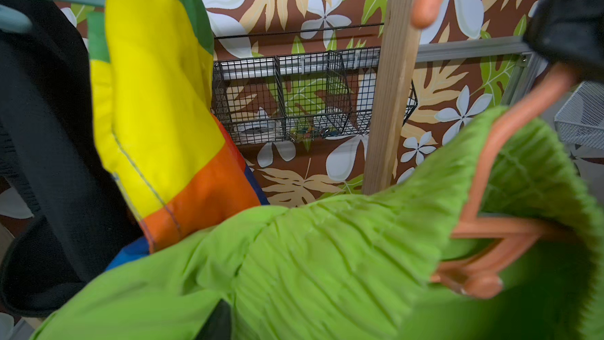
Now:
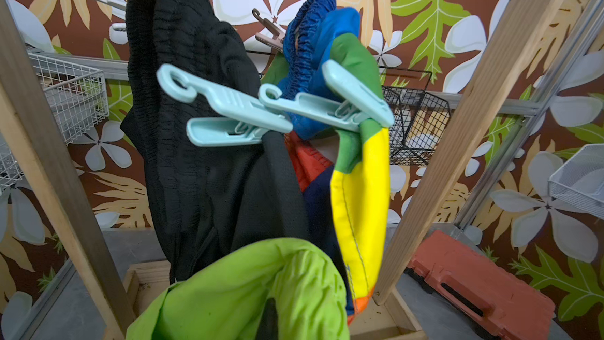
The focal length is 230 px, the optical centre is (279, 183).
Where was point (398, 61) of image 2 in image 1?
[347, 21]
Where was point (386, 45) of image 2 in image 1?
[327, 6]
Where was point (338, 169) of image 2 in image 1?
moved
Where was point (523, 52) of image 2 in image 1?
out of view
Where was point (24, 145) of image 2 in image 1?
out of view
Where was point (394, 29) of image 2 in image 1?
out of view
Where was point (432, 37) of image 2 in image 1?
out of view
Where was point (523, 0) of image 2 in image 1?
out of view
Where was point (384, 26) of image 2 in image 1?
out of view
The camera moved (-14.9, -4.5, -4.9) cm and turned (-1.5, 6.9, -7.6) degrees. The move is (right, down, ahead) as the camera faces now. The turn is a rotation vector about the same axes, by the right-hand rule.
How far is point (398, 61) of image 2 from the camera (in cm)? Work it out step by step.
In image 1: (347, 21)
Lens distortion: small, but non-square pixels can throw off triangulation
Depth by eye ≈ 52.3 cm
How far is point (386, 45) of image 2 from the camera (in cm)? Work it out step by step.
In image 1: (327, 6)
Lens distortion: small, but non-square pixels can throw off triangulation
Depth by eye ≈ 50.3 cm
